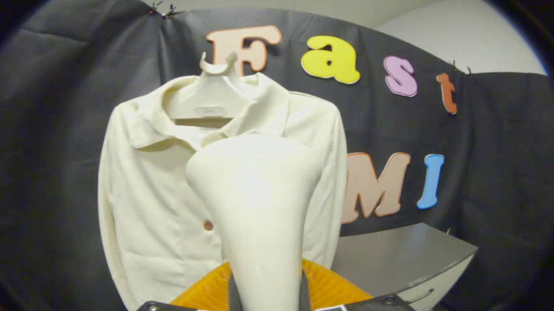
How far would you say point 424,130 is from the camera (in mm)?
711

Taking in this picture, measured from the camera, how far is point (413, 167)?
27.97 inches

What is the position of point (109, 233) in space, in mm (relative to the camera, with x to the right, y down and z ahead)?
(-293, 150, 235)

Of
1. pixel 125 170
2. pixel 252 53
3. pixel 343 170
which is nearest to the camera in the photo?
pixel 125 170

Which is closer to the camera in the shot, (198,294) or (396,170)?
(198,294)

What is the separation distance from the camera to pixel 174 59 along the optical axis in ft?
2.010

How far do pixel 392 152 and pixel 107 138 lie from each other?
86.2 cm

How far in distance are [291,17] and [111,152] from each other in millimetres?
834

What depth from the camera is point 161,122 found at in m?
0.248

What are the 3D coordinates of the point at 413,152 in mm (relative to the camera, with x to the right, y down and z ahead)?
(570, -25, 707)

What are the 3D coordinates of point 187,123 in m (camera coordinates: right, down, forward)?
(-0.131, -0.057, 0.276)

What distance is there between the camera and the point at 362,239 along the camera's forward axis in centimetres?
54.0

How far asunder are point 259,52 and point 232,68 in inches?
17.07

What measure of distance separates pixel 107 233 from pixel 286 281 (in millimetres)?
344

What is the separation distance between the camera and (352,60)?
2.219ft

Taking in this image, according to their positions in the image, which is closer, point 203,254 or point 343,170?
point 203,254

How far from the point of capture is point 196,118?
0.274 m

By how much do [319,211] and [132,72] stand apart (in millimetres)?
799

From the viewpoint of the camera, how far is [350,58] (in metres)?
0.675

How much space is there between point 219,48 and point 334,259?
851 mm

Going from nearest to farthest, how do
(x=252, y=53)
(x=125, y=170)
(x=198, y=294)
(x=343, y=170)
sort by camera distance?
(x=198, y=294) < (x=125, y=170) < (x=343, y=170) < (x=252, y=53)

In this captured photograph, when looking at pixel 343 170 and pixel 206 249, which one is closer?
pixel 206 249

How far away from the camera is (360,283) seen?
31.4 centimetres
